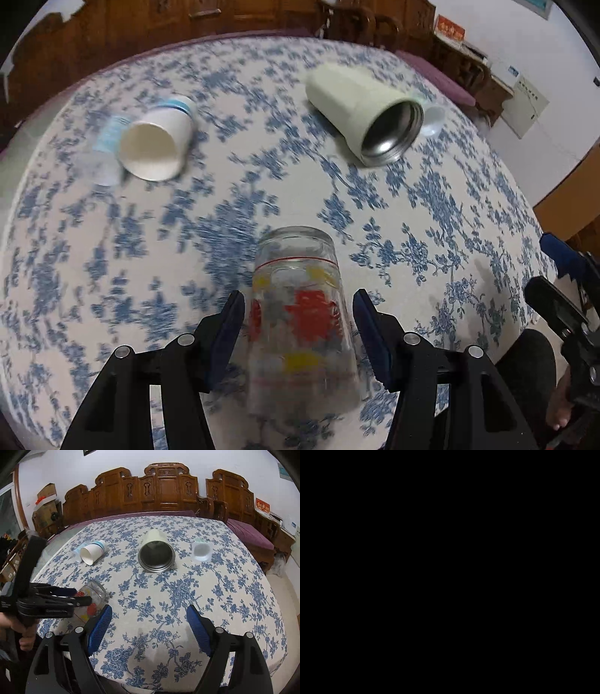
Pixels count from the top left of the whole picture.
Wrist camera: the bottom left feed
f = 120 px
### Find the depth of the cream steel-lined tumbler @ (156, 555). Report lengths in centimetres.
30.8 cm

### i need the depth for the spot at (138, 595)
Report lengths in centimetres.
25.9 cm

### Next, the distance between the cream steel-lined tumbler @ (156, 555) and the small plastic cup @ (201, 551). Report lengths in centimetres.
13.0 cm

